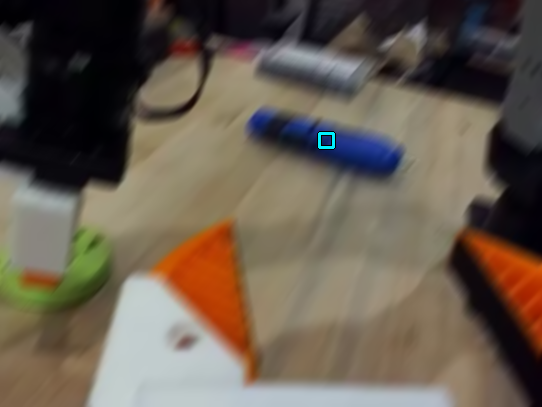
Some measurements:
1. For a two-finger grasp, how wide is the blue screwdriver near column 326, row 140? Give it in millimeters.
about 45 millimetres
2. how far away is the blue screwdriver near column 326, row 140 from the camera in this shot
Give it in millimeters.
about 570 millimetres
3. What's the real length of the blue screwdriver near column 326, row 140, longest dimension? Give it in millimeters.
about 207 millimetres
